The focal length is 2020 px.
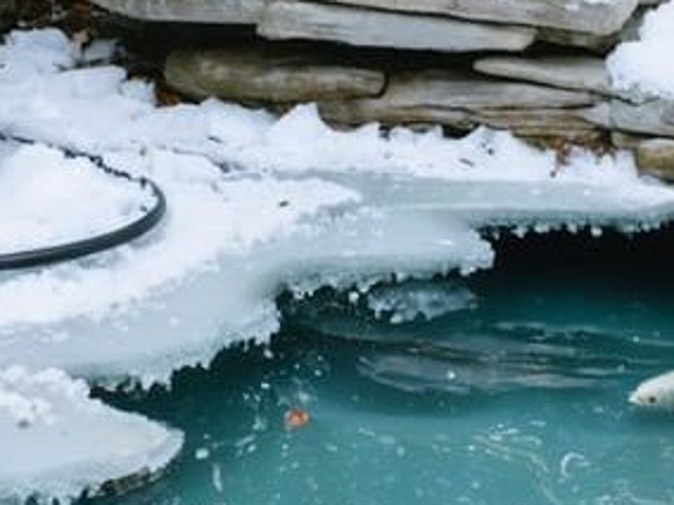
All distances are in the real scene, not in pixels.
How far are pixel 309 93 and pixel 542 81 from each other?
766 mm

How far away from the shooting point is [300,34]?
650 centimetres

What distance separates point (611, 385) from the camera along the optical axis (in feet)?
18.7

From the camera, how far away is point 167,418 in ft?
17.4

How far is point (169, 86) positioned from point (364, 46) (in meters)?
0.72

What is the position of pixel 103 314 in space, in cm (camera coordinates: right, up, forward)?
(-61, -16, 525)

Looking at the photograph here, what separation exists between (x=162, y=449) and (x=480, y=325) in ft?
4.96

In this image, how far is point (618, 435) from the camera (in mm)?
5450

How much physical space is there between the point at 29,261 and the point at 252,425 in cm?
74

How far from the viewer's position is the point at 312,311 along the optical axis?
582cm

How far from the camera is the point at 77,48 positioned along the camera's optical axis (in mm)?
7311

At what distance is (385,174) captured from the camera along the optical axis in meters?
6.29

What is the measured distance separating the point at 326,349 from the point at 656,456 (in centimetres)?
96

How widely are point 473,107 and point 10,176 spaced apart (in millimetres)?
1615

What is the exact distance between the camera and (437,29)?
21.1 feet

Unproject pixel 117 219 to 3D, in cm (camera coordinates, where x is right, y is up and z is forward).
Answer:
(-62, 9, 568)

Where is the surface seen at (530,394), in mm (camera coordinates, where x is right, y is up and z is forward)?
(526, -388, 5609)

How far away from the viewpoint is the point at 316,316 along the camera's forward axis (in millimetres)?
5810
